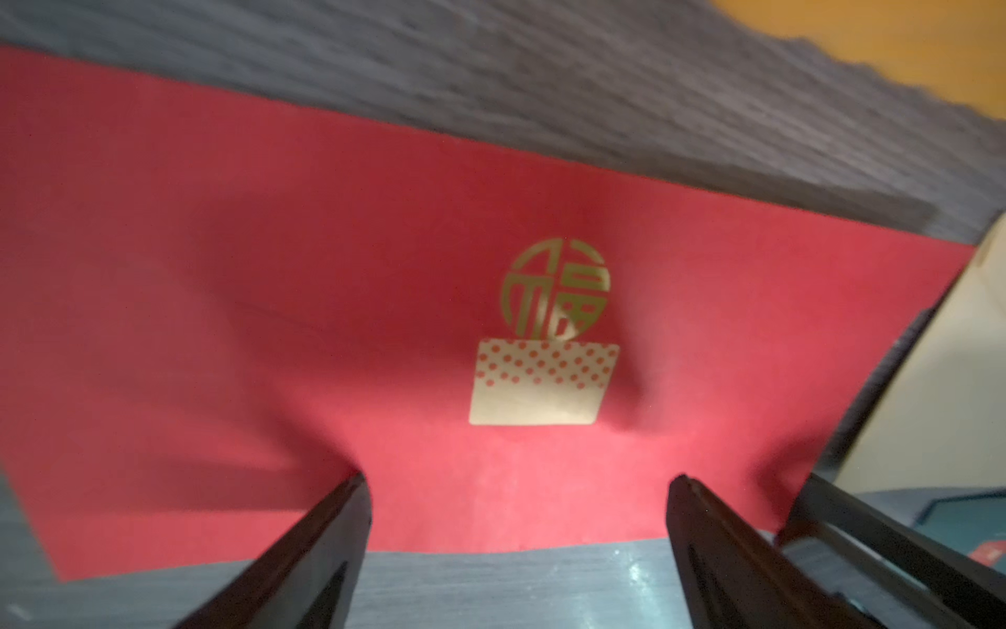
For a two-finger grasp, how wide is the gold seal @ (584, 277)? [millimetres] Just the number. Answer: 25
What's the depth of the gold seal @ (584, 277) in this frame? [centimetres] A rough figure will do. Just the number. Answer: 8
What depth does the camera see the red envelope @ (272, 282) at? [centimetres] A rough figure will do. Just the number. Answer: 7
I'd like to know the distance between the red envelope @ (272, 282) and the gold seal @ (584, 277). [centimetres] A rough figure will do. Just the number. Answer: 6
